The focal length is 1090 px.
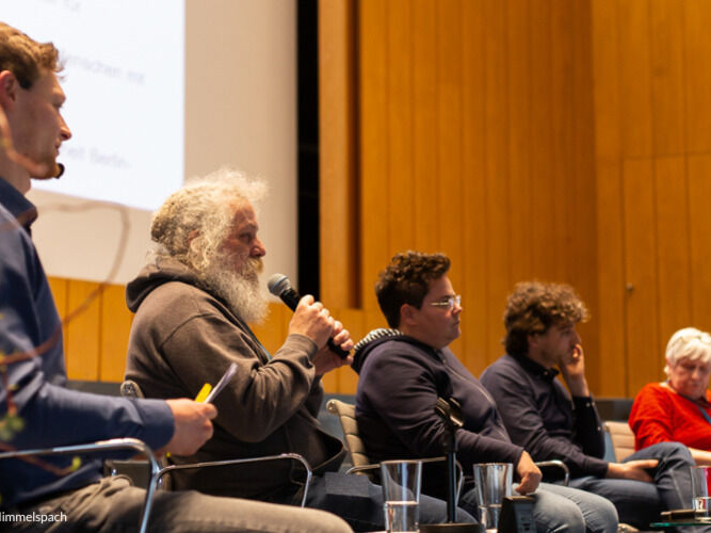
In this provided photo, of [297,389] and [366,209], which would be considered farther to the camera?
[366,209]

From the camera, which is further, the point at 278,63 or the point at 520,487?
the point at 278,63

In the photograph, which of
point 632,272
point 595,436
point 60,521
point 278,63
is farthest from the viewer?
point 632,272

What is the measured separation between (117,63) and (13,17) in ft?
1.79

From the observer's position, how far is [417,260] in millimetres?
3479

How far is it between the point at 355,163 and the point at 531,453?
288 centimetres

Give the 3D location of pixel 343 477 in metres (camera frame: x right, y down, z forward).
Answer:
(-0.03, 0.50, 2.58)

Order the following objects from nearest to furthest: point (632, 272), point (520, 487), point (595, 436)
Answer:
point (520, 487), point (595, 436), point (632, 272)

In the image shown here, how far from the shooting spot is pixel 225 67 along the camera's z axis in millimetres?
5415

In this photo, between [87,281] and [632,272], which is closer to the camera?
[87,281]

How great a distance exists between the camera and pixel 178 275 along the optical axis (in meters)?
2.46

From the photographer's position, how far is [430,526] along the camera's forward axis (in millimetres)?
2183

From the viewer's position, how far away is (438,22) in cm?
674

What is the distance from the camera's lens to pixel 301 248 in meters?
5.87

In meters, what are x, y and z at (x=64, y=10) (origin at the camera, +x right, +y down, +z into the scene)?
(-1.13, -0.99, 4.29)

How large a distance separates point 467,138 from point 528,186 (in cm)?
70

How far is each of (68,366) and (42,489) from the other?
288 cm

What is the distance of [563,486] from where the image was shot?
3.38 m

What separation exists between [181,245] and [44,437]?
1.15 m

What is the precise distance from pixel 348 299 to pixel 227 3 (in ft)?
5.56

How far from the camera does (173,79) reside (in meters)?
4.96

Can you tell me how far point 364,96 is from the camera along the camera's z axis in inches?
242

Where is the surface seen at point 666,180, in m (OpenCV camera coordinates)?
(2.17, -0.60, 7.55)
